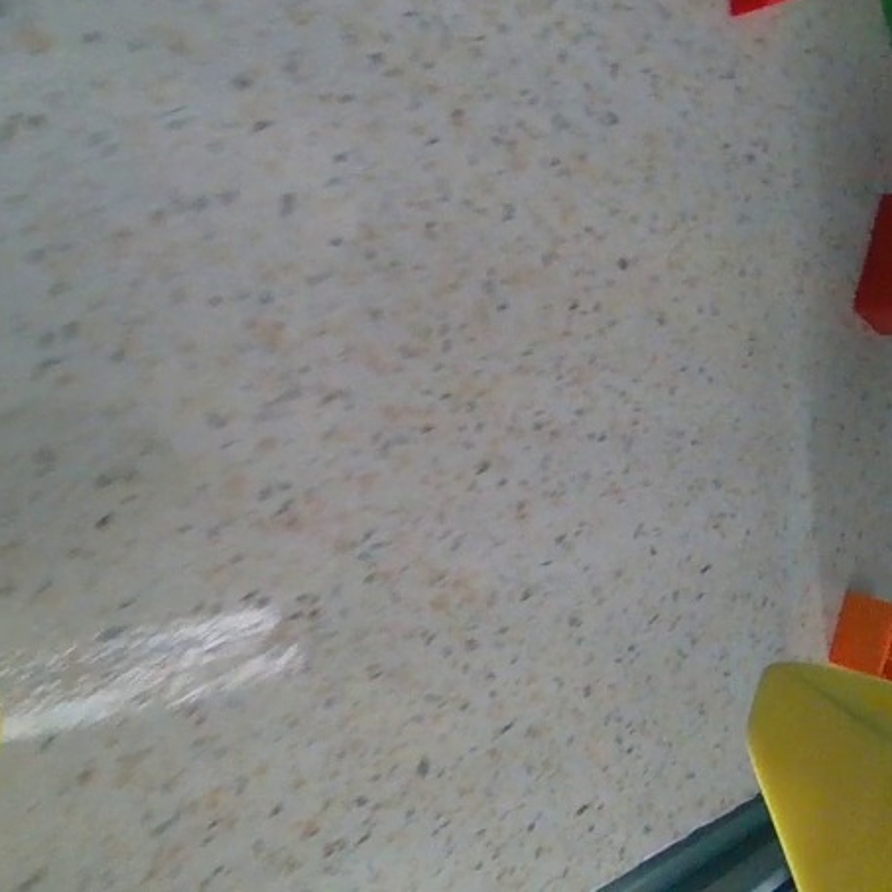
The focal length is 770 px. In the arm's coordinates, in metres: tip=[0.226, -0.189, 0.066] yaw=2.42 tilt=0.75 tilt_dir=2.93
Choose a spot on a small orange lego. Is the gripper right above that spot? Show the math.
Small orange lego: pixel (875, 635)
Where the gripper would land: (174, 577)
Error right in the image ~ 0.296 m
Error up in the image ~ -0.084 m
Image right, in the arm's axes = (cos(yaw), sin(yaw)) = (cos(2.42), sin(2.42)) = (-0.751, 0.661)
Image up, in the arm's axes = (-sin(yaw), cos(yaw)) = (-0.661, -0.751)
Move = error right * image right + error up * image up = 0.296 * (-0.751, 0.661) + (-0.084) * (-0.661, -0.751) = (-0.167, 0.259) m
New position = tip + move = (0.226, -0.189) + (-0.167, 0.259) = (0.059, 0.070) m
Distance to move = sqrt((-0.167)**2 + 0.259**2) = 0.308 m
Lined up (within 0.02 m)? 0.308 >= 0.02, so no
